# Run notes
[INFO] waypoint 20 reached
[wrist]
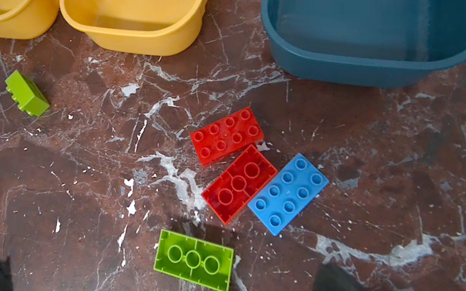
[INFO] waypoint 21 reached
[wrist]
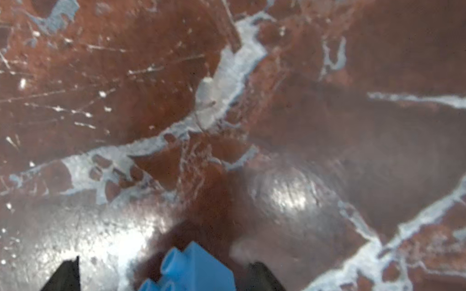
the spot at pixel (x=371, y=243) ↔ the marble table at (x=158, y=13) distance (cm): 10.7
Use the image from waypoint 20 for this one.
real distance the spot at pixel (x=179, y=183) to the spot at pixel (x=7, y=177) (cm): 20.5
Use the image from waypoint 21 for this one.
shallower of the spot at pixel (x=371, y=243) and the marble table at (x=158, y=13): marble table at (x=158, y=13)
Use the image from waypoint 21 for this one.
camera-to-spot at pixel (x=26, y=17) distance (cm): 9.0
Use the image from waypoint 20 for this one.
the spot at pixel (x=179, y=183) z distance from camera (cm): 31.4
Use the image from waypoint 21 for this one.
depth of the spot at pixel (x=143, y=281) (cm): 12.5
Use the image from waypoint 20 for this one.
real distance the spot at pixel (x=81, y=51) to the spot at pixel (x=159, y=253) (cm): 24.5
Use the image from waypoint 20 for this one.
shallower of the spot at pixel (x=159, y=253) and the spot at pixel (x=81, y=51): spot at pixel (x=159, y=253)
